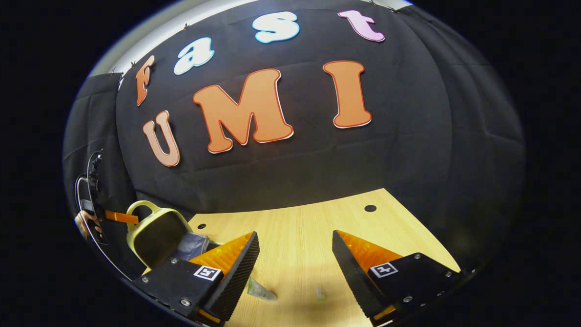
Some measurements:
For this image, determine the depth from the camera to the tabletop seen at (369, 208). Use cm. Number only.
58
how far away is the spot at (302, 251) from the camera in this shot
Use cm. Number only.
43
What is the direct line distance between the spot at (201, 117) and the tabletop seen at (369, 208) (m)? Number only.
0.81
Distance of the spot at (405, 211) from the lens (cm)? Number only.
48
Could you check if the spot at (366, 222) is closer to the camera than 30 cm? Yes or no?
No.
